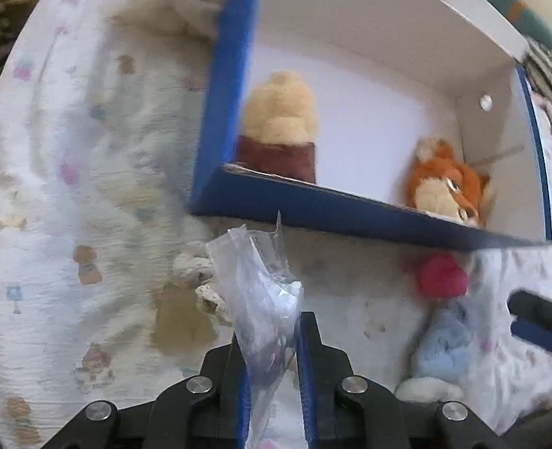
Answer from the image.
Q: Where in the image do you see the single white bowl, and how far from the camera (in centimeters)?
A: no single white bowl visible
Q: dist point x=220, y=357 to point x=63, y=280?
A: 14.9 centimeters
